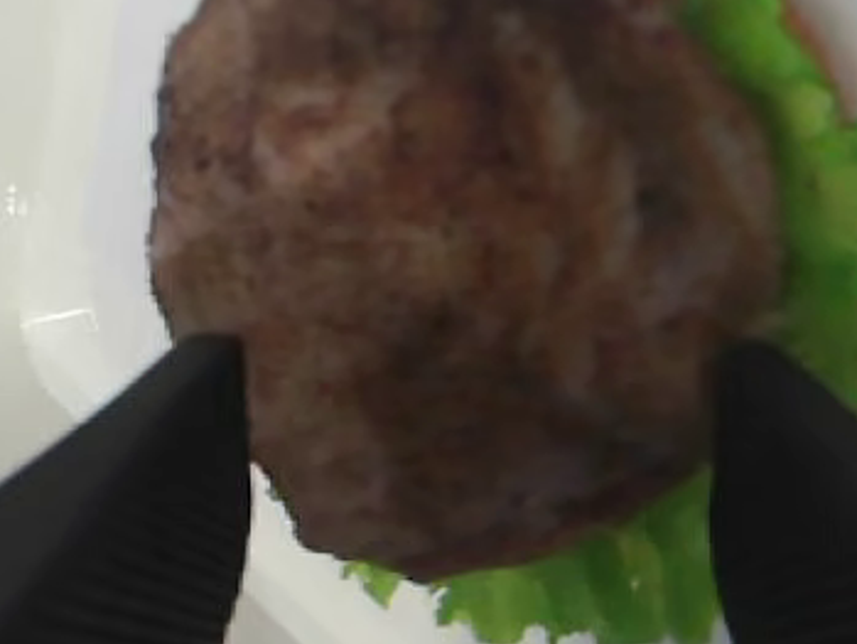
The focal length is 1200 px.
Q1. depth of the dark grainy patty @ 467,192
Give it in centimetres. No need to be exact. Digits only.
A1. 13

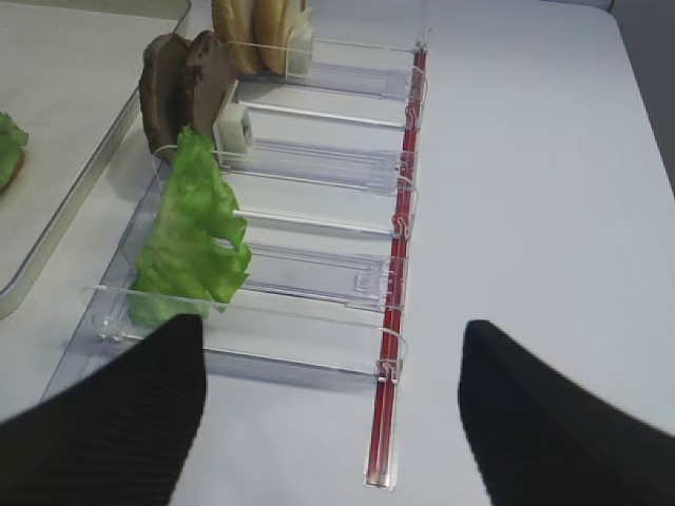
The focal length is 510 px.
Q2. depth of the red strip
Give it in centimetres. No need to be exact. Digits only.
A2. 29

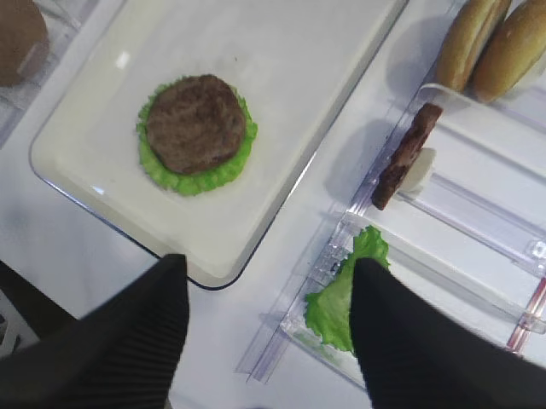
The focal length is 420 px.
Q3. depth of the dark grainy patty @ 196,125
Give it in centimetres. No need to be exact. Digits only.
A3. 38

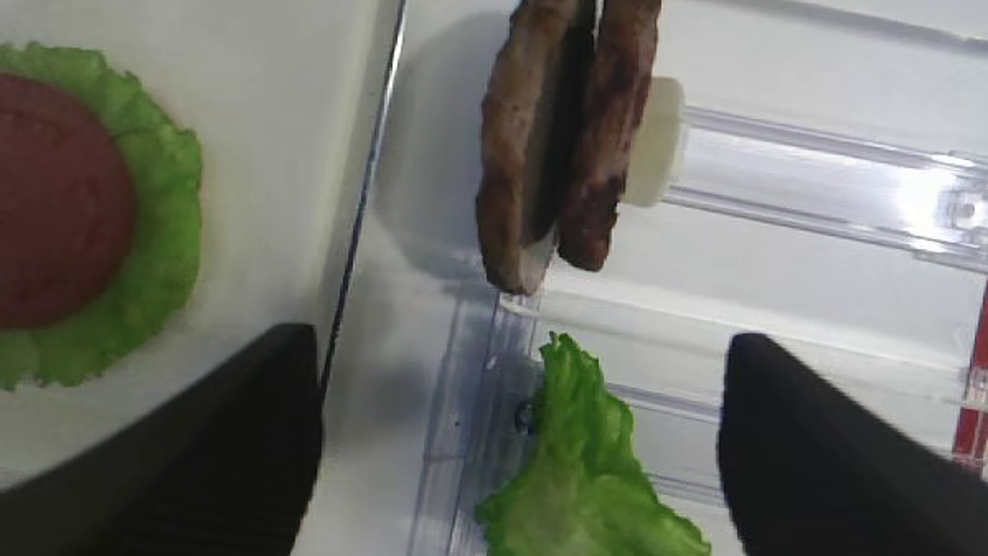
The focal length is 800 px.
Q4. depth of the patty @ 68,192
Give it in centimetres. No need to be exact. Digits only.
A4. 27

